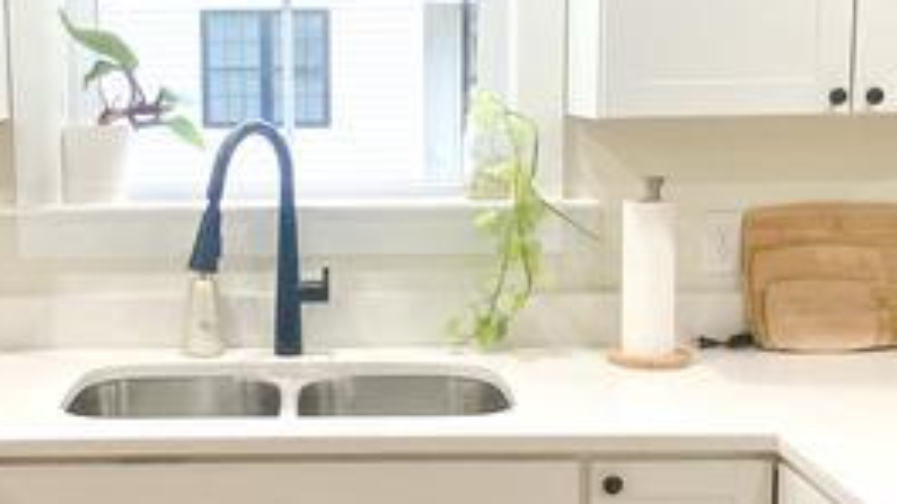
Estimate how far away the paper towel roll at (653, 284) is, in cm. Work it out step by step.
Endpoints: (650, 177), (649, 368)
Actual span ≈ 33.1 cm
Span in pixels = √((650 − 649)² + (368 − 177)²) = 191 px
Focal length ≈ 1240 px
Distance from the camera = focal length × actual span / span in pixels = 1240 × 33.1 / 191 = 214.9 cm
